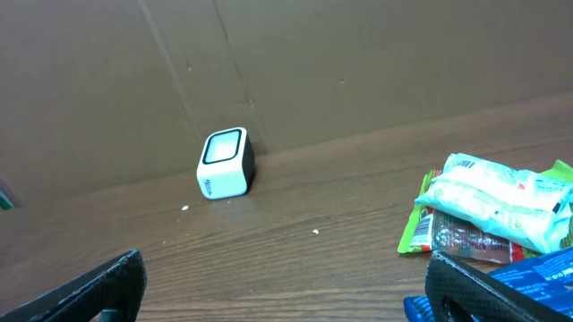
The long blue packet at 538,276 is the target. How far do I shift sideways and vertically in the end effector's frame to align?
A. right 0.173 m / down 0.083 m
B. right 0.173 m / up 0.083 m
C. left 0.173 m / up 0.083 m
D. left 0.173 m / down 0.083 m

A

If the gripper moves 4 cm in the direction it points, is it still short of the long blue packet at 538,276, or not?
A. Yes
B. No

A

